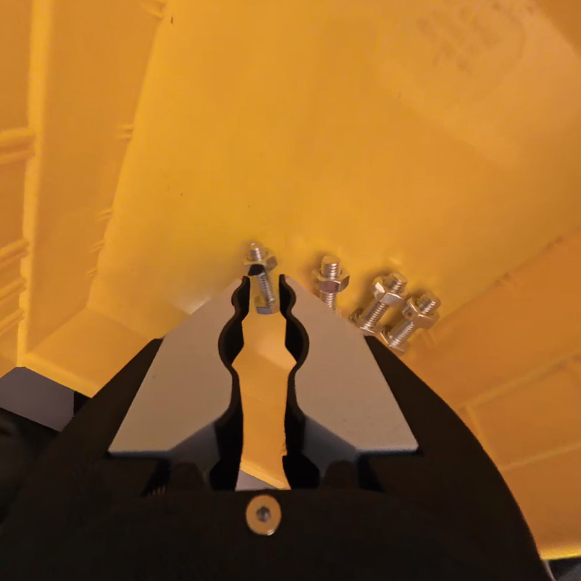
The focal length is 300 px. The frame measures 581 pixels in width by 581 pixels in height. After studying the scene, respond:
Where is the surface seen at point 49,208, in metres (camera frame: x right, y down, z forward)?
(-0.098, -0.033, 0.116)

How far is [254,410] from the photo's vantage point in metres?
0.23

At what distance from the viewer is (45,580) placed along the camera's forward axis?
0.04 m

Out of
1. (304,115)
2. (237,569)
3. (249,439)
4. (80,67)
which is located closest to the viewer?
(237,569)

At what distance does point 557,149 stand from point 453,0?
66mm

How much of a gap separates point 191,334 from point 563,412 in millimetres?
132

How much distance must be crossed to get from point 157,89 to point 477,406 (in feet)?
0.63

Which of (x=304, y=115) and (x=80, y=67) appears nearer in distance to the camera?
(x=80, y=67)

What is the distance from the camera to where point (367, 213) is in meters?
0.15

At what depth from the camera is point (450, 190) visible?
137mm

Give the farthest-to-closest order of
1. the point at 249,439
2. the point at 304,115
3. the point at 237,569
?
the point at 249,439 → the point at 304,115 → the point at 237,569

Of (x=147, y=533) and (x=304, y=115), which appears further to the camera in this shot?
(x=304, y=115)

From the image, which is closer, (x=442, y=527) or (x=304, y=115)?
(x=442, y=527)

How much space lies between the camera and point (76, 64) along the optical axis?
9.2 centimetres

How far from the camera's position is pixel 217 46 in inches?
4.62

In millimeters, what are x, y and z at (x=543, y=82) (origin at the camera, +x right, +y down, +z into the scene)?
(86, -71, 115)

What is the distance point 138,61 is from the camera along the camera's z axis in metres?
0.12

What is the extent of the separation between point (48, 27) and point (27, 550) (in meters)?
0.12

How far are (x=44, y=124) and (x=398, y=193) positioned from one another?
13.5cm

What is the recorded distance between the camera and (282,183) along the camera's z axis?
0.14 m

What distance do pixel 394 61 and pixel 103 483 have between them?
0.15 metres

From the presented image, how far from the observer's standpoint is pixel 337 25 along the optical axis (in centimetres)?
11.1

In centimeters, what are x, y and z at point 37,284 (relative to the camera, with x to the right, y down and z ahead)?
(-12.3, -0.3, 13.7)
